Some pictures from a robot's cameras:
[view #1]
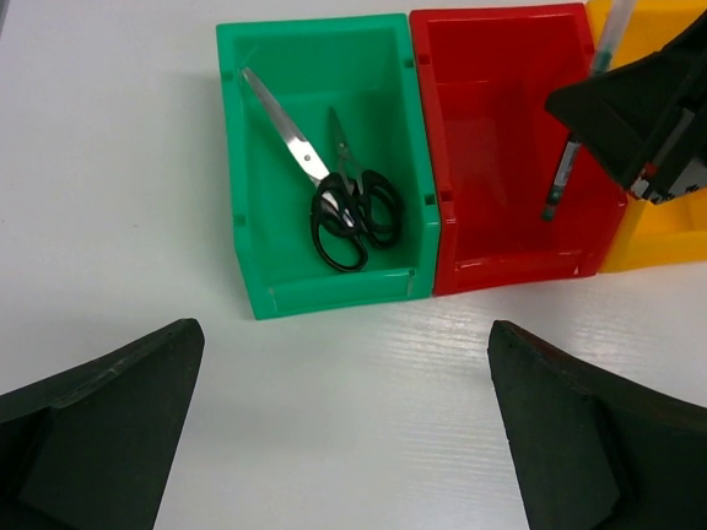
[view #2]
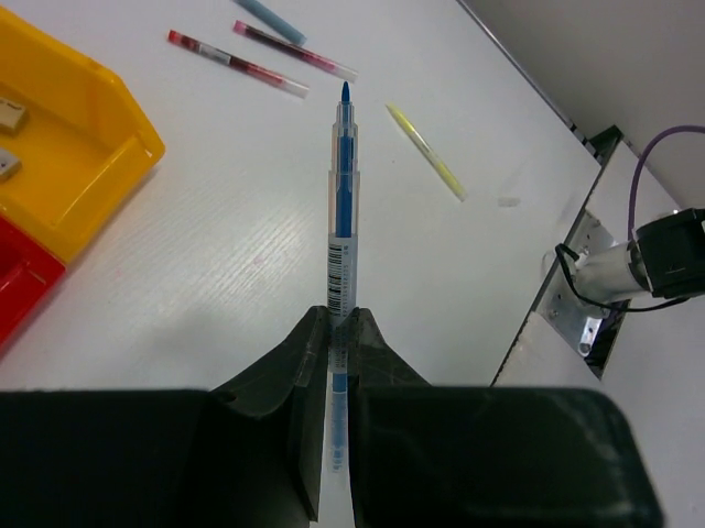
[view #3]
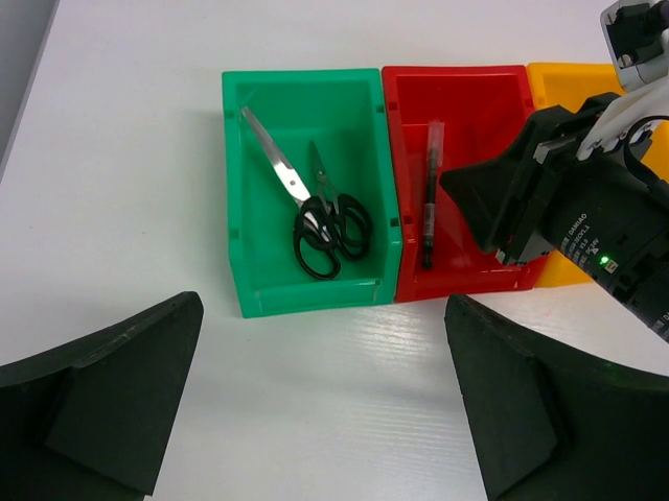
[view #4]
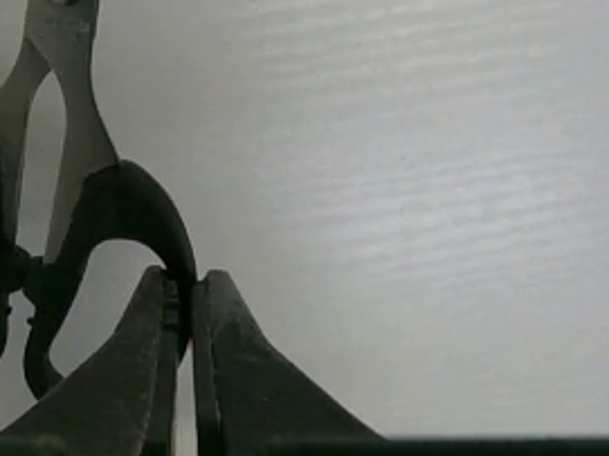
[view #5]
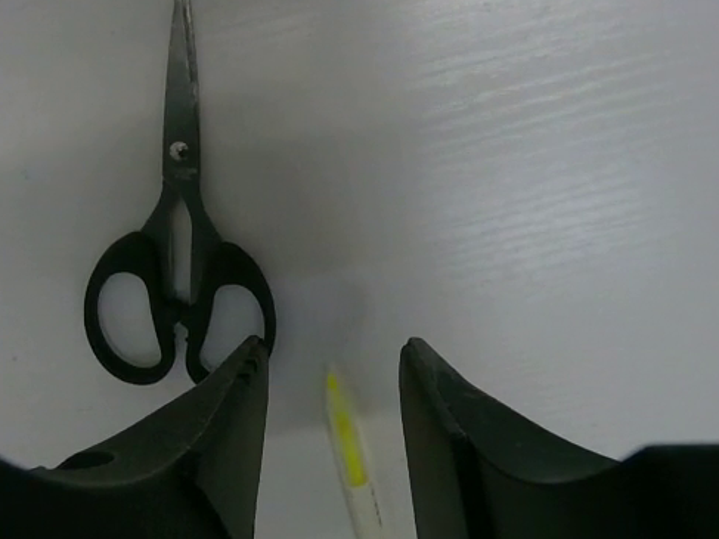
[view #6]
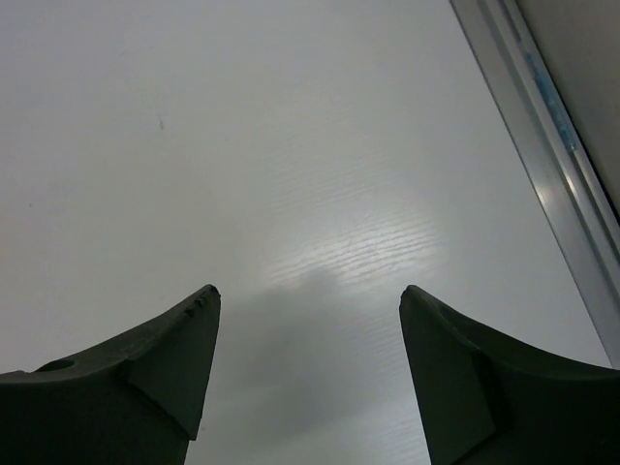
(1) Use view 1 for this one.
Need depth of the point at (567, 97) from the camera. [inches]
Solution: Roughly 10.8in from the viewpoint.
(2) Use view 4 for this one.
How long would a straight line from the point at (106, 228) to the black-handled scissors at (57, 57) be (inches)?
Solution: The distance is about 1.6in.
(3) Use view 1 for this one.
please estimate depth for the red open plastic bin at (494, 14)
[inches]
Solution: It's about 12.2in away.
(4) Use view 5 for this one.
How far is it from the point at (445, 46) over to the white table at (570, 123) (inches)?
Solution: Around 1.6in.
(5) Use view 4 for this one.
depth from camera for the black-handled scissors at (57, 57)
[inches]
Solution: The depth is 6.3in.
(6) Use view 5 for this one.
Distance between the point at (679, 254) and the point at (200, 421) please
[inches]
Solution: 5.8in
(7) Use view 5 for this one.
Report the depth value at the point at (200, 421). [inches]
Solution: Looks like 3.5in.
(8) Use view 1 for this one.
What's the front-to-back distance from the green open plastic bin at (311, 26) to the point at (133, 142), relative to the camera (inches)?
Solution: My estimate is 2.4in.
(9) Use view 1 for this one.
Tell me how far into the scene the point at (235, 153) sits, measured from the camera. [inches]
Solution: Somewhere near 11.2in.
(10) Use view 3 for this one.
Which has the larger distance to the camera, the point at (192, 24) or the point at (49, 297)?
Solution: The point at (192, 24), by depth.
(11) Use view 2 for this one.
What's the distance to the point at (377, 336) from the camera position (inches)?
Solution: Approximately 4.5in.
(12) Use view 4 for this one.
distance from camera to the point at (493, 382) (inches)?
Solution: Approximately 8.5in.
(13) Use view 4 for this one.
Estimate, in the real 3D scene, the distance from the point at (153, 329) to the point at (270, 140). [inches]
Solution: Just about 3.2in.
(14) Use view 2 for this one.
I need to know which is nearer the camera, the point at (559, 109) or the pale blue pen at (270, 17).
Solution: The pale blue pen at (270, 17) is nearer.
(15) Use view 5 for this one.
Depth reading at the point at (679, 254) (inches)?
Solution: About 6.8in from the camera.
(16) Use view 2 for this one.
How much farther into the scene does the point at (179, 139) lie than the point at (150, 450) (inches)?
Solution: 13.8in behind.
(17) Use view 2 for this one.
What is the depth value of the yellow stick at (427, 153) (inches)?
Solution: About 20.1in from the camera.
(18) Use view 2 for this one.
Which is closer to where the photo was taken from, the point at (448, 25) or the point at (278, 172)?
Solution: The point at (278, 172), by the look of it.
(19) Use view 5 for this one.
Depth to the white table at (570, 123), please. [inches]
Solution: It's roughly 6.1in from the lens.
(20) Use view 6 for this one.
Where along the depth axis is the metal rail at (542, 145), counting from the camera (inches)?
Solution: 12.7in, roughly.
